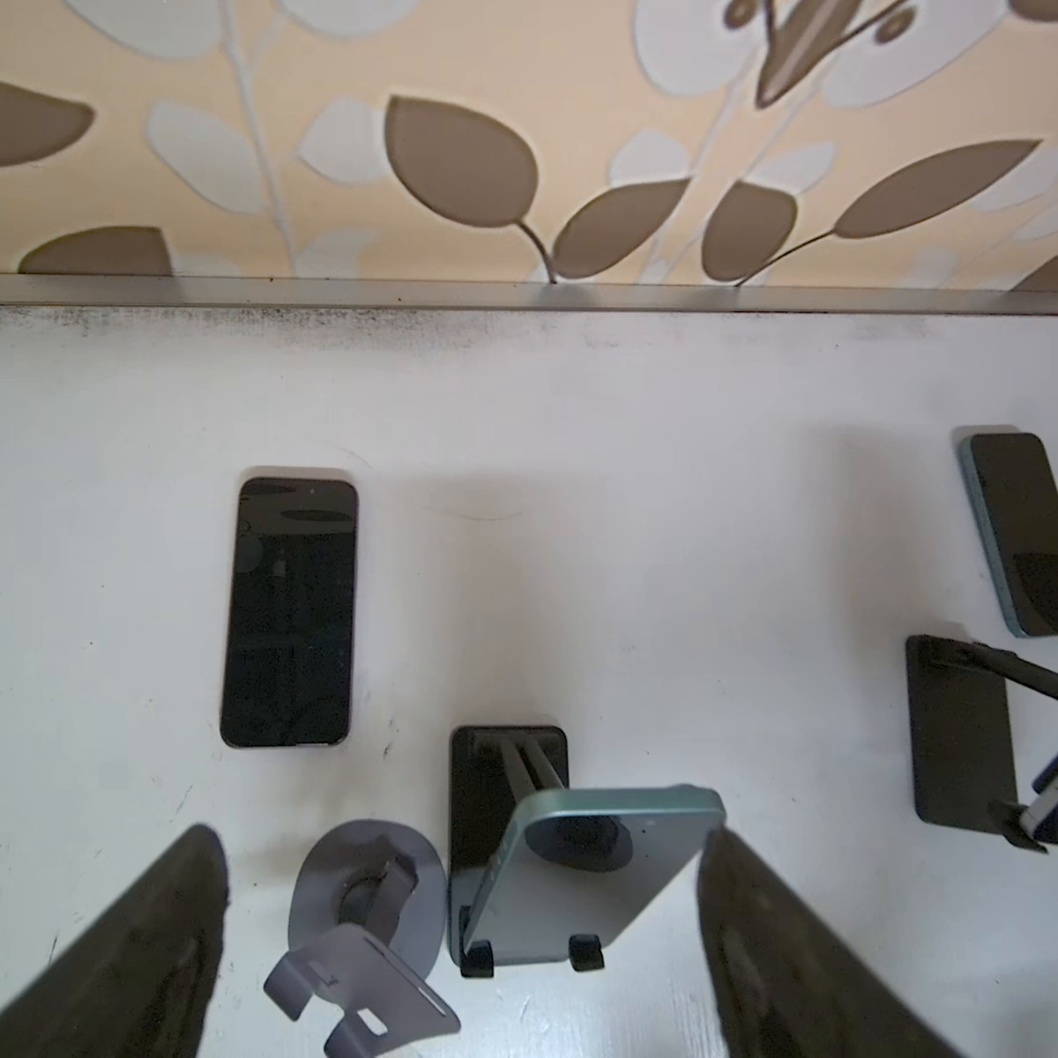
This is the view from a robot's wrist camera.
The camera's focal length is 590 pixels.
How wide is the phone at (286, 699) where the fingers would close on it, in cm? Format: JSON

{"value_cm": 7.1}

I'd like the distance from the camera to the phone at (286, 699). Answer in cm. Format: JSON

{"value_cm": 33.2}

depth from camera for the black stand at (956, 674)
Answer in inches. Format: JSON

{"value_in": 15.8}

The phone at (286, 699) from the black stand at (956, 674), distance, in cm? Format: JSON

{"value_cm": 44.1}

